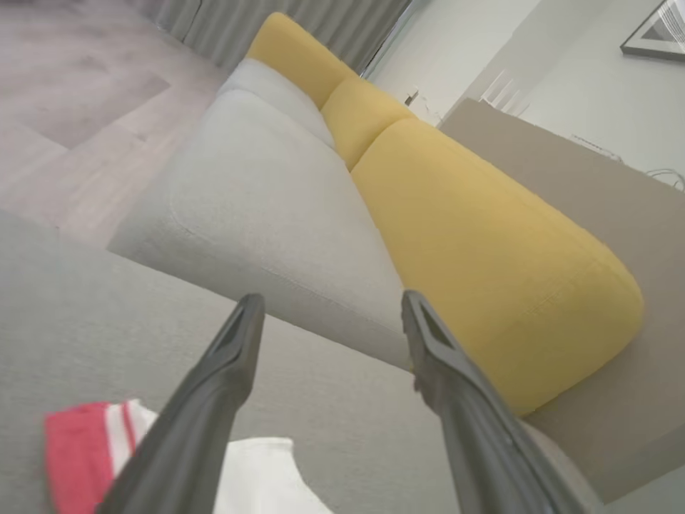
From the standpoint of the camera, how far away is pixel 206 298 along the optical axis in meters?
0.344

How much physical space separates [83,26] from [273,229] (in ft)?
6.598

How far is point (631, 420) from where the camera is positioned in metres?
0.657

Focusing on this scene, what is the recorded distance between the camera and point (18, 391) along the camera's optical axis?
0.187 meters

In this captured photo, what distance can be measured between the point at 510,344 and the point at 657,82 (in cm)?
120.7

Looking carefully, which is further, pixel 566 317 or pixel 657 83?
pixel 657 83

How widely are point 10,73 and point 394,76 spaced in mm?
2150

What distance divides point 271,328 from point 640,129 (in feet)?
4.642

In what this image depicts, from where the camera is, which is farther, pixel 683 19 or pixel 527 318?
pixel 683 19

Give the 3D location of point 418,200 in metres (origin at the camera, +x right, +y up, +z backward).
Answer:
(0.214, 0.160, -1.000)

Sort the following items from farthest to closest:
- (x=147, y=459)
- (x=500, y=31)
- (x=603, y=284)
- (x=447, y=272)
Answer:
(x=500, y=31) > (x=447, y=272) > (x=603, y=284) > (x=147, y=459)

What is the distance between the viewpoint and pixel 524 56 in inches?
62.52

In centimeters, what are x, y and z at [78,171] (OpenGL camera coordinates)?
(-71.8, 23.2, -90.3)

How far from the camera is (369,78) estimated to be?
2881mm

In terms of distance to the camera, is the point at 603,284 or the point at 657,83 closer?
the point at 603,284

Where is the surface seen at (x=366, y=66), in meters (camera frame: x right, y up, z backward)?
(0.220, 1.773, -3.191)

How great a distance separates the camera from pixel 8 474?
159mm

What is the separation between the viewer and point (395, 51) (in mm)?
2692

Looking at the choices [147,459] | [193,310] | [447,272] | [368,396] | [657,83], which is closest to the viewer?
[147,459]

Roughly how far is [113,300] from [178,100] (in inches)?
72.01

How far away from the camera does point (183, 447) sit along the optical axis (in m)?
0.059

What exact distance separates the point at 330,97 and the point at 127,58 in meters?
1.205

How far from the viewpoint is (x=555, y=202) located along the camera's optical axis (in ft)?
3.340
